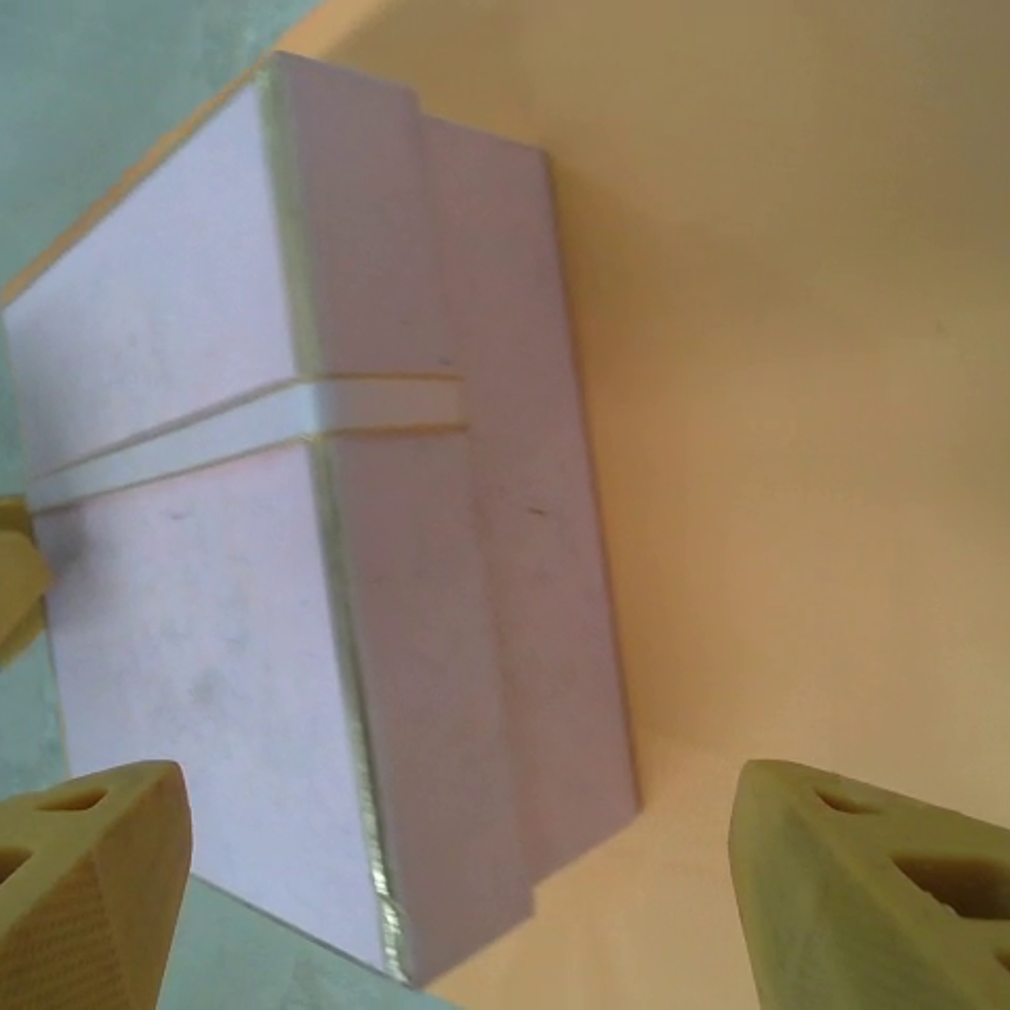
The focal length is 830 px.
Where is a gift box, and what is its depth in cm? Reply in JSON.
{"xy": [308, 482], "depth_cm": 13.2}
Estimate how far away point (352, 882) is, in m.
0.136
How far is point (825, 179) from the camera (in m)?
0.136
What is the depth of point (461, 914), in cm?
13.7
